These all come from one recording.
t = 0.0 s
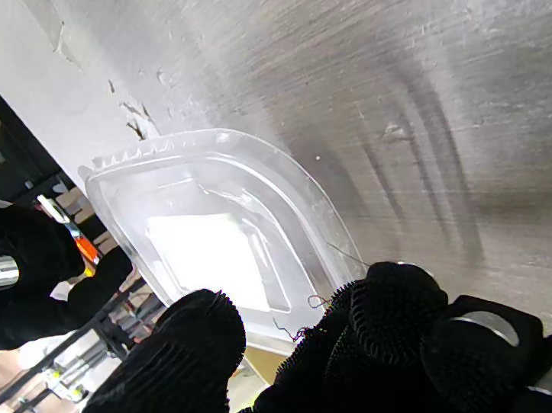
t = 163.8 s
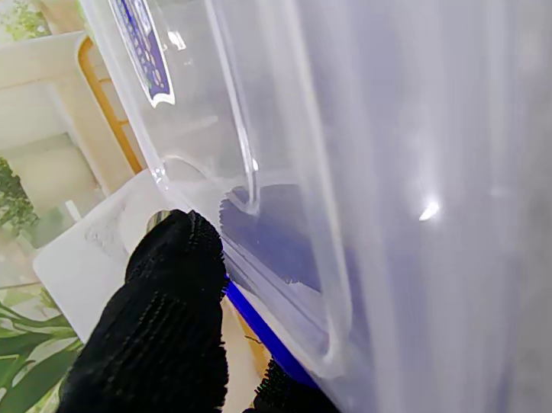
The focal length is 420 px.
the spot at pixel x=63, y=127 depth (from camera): 49cm
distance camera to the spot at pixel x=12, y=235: 44cm
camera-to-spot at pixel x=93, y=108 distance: 51cm
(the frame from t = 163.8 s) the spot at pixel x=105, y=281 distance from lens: 46cm
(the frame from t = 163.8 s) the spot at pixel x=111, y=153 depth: 51cm
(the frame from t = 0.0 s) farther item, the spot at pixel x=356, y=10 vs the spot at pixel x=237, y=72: The spot at pixel x=237, y=72
